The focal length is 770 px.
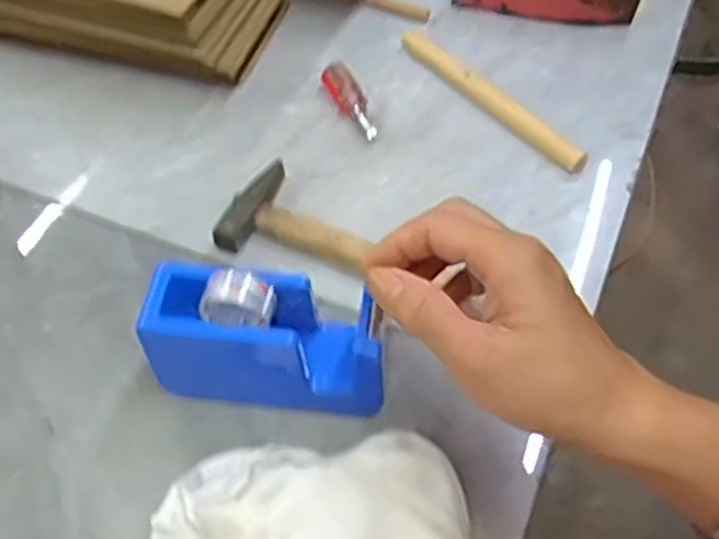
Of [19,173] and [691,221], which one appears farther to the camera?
[691,221]

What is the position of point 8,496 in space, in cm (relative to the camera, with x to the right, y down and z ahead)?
(-18.9, 12.3, 41.5)

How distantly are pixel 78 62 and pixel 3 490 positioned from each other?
1.114 ft

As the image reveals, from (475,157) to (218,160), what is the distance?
0.183 meters

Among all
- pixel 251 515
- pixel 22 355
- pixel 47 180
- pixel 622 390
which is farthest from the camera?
pixel 47 180

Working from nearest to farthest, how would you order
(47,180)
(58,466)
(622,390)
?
1. (622,390)
2. (58,466)
3. (47,180)

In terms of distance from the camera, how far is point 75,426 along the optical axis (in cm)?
44.1

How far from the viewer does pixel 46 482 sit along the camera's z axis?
420 millimetres

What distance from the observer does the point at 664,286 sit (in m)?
1.228

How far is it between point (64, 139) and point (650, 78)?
0.445m

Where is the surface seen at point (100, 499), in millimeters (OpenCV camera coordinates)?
(-140, 124, 416)

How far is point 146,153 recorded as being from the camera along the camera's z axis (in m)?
0.555

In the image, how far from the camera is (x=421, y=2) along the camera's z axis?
2.175ft

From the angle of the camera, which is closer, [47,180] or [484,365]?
[484,365]

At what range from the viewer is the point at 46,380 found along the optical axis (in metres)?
0.458

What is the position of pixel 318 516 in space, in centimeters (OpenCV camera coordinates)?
(-1.9, 11.7, 36.3)

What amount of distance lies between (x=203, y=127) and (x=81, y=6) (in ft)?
0.397

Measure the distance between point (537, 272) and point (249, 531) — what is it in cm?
17.9

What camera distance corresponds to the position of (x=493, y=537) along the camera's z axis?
1.335ft

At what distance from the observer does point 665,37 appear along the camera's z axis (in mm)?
613

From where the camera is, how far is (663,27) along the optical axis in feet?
2.033

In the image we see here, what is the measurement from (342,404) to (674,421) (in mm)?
177

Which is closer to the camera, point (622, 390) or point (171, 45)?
point (622, 390)
